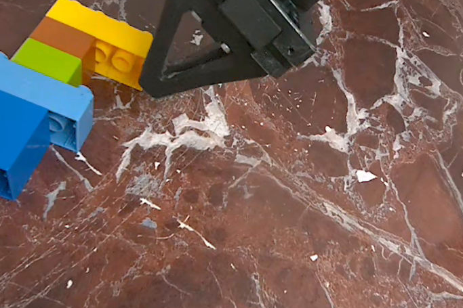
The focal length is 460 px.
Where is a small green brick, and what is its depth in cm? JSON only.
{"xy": [45, 59], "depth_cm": 25.9}
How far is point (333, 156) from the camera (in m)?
0.34
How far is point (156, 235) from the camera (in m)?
0.26
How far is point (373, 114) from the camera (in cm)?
37.8
